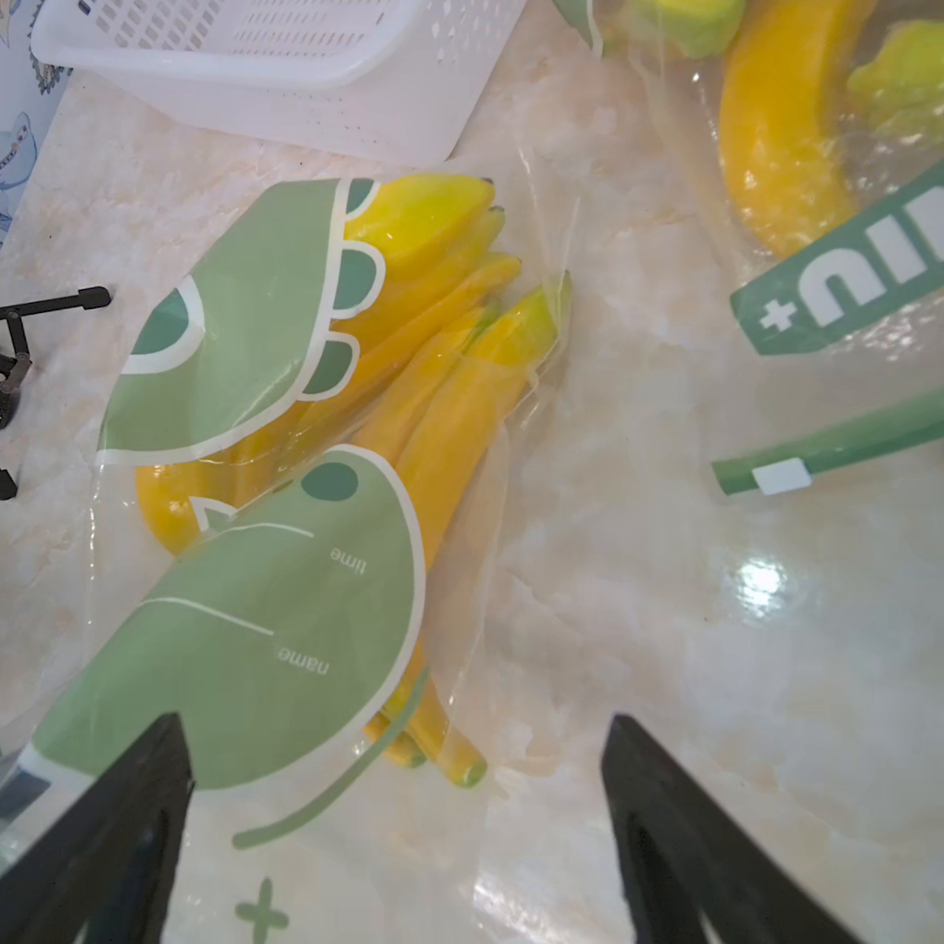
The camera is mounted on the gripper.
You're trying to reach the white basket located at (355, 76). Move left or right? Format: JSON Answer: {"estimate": "left"}
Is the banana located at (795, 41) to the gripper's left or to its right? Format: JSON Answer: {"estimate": "right"}
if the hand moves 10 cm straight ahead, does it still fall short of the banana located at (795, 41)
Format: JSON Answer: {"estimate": true}
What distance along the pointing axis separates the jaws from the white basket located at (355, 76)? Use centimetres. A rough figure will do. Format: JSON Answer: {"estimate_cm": 19}
